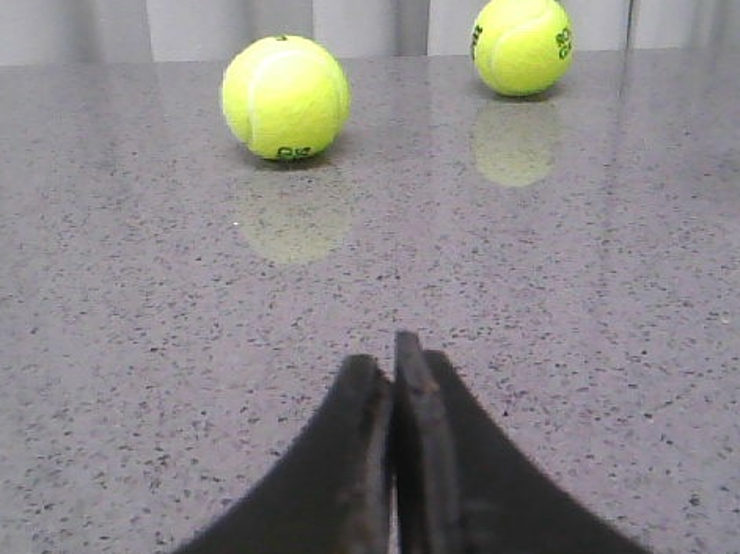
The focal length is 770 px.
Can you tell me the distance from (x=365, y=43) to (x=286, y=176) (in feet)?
0.876

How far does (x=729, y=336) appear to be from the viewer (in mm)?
259

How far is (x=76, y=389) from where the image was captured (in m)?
0.254

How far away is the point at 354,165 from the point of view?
0.417 meters

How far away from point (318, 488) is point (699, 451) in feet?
0.542

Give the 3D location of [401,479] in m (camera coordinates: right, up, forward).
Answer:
(0.004, -0.028, 0.111)

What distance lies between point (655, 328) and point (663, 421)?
49 millimetres

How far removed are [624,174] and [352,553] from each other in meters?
0.353

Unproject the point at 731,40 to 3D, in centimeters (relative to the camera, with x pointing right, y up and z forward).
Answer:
(30.8, 20.2, 64.1)

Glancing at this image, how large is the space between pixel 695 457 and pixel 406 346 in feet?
0.414

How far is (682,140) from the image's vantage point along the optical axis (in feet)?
1.396

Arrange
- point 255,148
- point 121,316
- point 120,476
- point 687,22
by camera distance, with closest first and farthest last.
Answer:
1. point 120,476
2. point 121,316
3. point 255,148
4. point 687,22

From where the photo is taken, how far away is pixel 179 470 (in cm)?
21.8

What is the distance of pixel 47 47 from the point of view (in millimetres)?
650

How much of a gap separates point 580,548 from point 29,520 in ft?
0.581

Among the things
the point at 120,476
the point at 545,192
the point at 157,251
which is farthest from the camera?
the point at 545,192

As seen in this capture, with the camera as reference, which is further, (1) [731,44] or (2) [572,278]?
(1) [731,44]

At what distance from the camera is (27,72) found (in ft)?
2.097

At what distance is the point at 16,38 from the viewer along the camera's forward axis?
64.3 centimetres

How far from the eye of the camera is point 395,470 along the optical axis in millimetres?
112

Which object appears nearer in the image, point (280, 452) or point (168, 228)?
point (280, 452)

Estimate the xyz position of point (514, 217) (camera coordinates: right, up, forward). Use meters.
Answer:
(0.066, 0.027, 0.349)

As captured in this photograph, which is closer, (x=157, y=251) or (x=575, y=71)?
(x=157, y=251)
